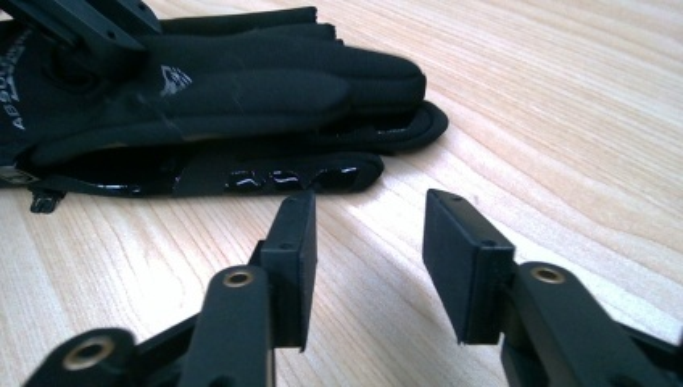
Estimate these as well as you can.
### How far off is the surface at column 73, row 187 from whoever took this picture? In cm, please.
15.3 cm

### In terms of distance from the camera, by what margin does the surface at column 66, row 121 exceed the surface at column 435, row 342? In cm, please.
2.8 cm

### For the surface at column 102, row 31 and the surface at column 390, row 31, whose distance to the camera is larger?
The surface at column 390, row 31

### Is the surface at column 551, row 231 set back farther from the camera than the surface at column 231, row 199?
No

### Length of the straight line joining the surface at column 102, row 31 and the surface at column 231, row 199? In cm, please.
7.6 cm

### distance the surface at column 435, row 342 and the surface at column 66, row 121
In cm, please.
16.2 cm

